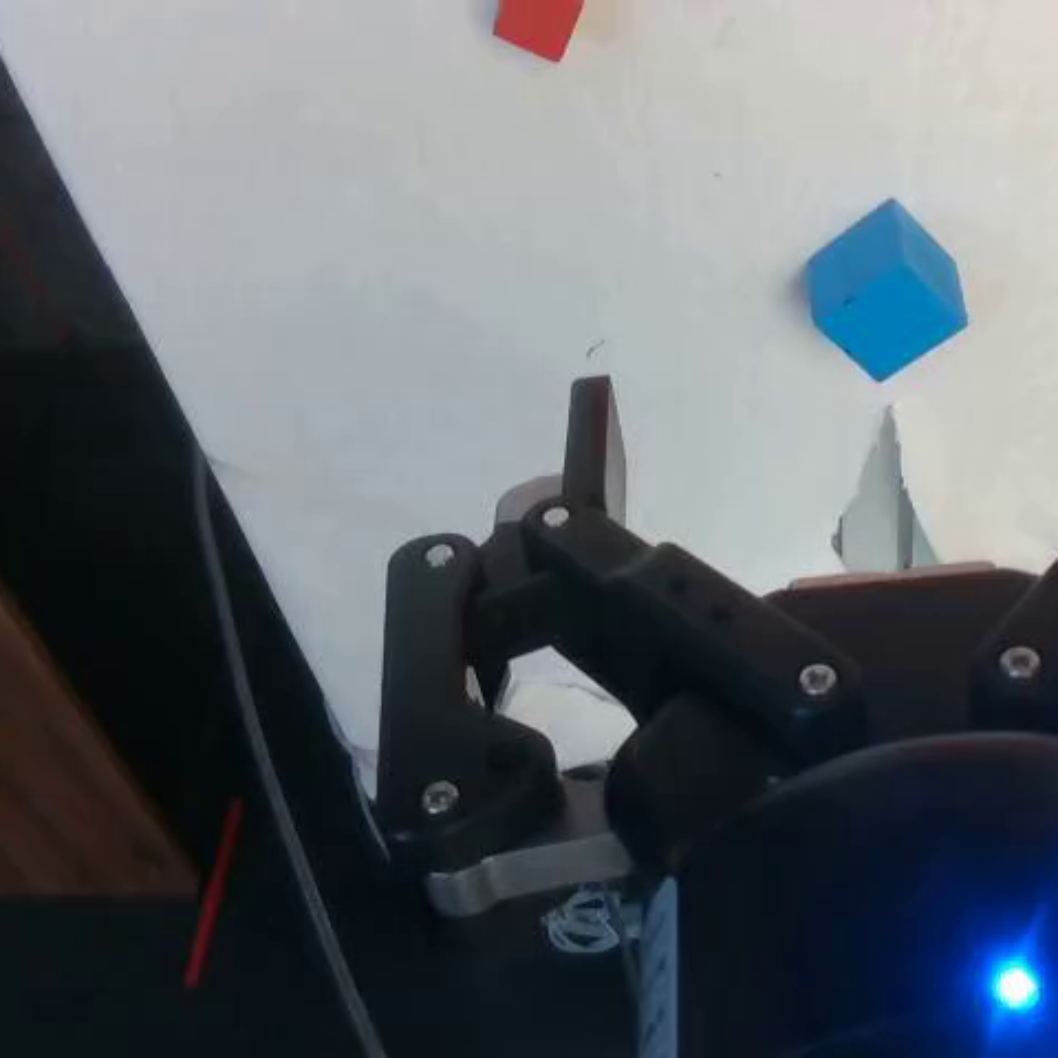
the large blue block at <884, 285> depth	57cm.
